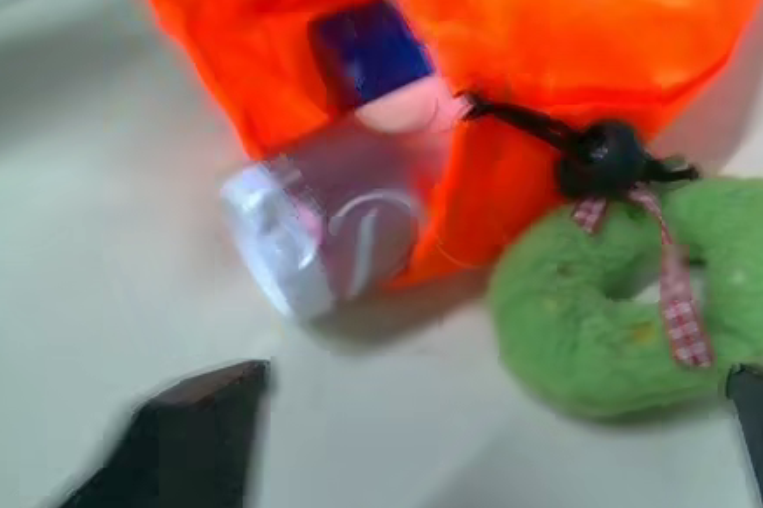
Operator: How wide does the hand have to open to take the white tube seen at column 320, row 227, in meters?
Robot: 0.049 m
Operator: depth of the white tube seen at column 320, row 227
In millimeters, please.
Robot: 148 mm
